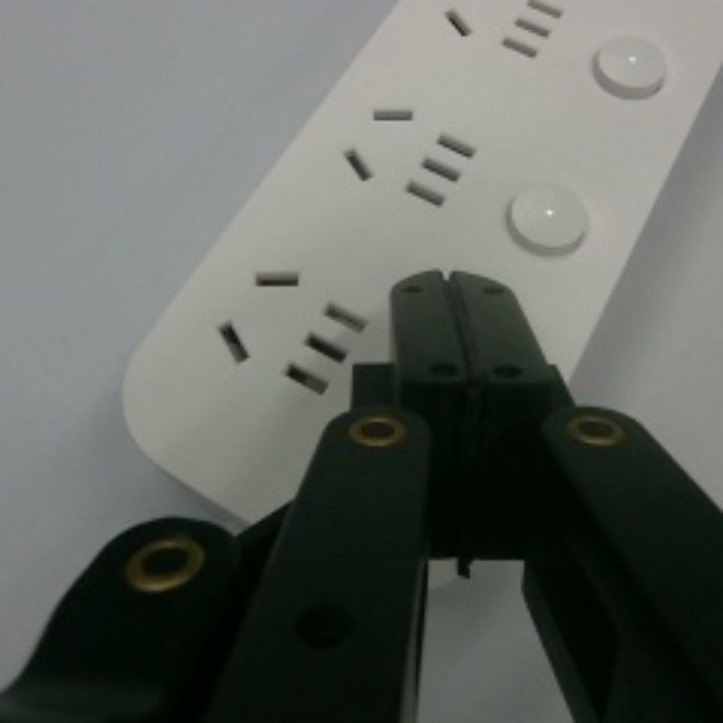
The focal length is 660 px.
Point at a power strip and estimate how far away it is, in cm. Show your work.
Position in the image: (477, 158)
Opposite edges: (309, 124), (589, 334)
Span in pixels = sqrt((589 - 309)**2 + (334 - 124)**2) = 350 px
Real span ~ 6.9 cm
Depth = focal length * real span / span in pixels = 660 * 6.9 / 350 = 13.0 cm
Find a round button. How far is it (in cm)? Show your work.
Position in the image: (628, 58)
Opposite edges: (594, 67), (664, 67)
Span in pixels = 664 - 594 = 70 px
Real span ~ 1.5 cm
Depth = focal length * real span / span in pixels = 660 * 1.5 / 70 = 14.1 cm
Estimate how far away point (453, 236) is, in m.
0.123
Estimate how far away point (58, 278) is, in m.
0.152
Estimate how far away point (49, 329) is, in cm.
14.7
